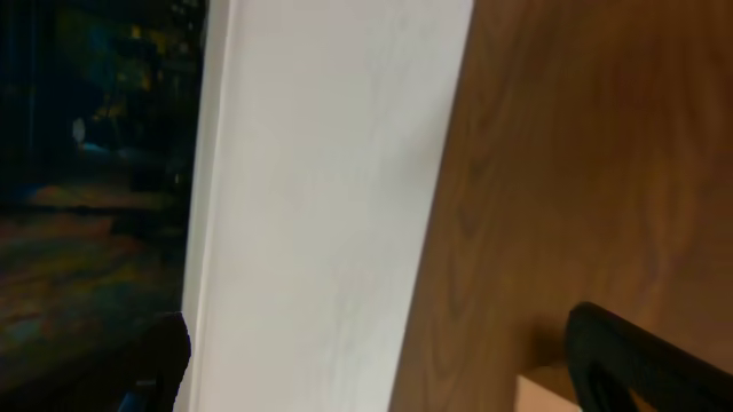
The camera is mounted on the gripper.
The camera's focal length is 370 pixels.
9 in — is the surface at (695, 72) closer than that to the camera? True or false?
false
What's farther from the viewpoint: the surface at (552, 378) or the surface at (546, 164)?
The more distant is the surface at (546, 164).
Which is closer: the surface at (686, 140), the surface at (338, 57)?
The nearer one is the surface at (686, 140).
Depth of the surface at (394, 230) from the viewer?
About 24.8 in.
Find the distance between the surface at (465, 224) and the surface at (546, 164).
My estimate is 6.2 in.
